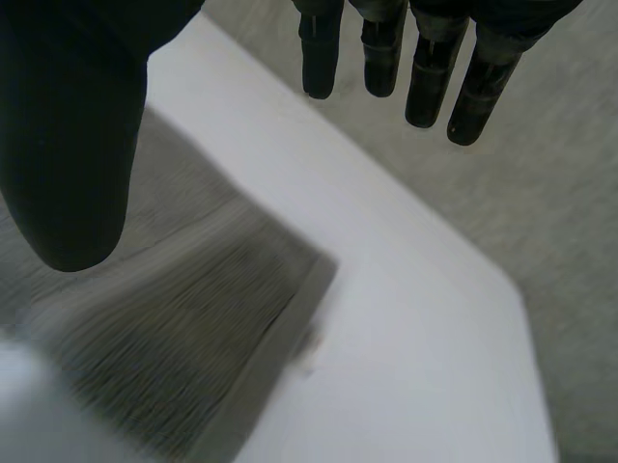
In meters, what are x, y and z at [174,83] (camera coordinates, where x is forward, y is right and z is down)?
(0.445, -0.154, -0.171)

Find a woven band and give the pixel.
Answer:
[280,329]

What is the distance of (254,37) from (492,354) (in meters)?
0.612

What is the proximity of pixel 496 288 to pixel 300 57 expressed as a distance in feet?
1.622

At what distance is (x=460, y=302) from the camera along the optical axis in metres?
0.484

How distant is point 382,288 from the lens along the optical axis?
40.8cm

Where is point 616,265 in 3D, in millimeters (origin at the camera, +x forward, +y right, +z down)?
(580, 479, 58)

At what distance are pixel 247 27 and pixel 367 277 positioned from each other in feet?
1.652

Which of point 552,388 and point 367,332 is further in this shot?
point 552,388

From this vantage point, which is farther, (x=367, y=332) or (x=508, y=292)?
(x=508, y=292)

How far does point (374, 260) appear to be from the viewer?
0.438 metres

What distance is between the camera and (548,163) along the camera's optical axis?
1.854ft

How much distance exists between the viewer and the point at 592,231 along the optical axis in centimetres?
57.6

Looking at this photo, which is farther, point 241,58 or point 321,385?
point 241,58

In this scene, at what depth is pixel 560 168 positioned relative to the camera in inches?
22.14

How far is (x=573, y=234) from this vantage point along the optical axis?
0.588 metres

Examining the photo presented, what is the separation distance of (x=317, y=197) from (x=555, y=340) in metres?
0.518

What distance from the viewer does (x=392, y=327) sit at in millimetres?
371
